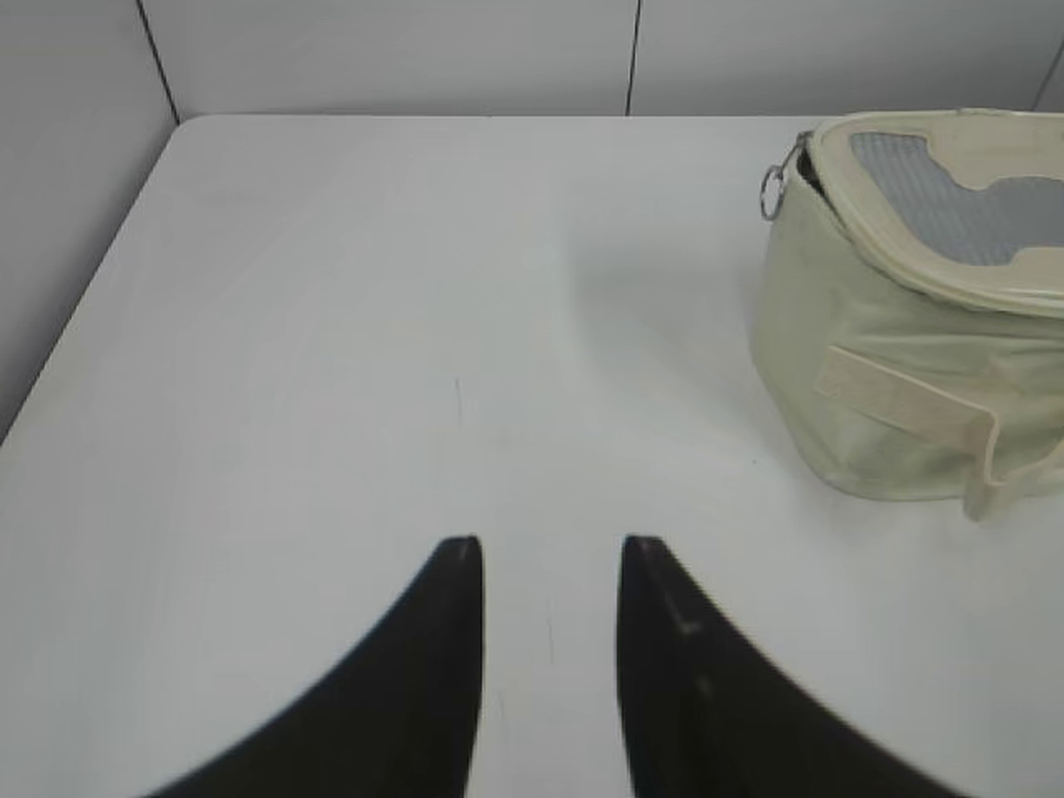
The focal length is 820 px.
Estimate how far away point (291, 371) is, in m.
0.46
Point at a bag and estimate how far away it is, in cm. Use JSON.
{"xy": [898, 368], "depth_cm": 33.7}
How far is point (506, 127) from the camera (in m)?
0.65
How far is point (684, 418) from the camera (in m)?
0.45
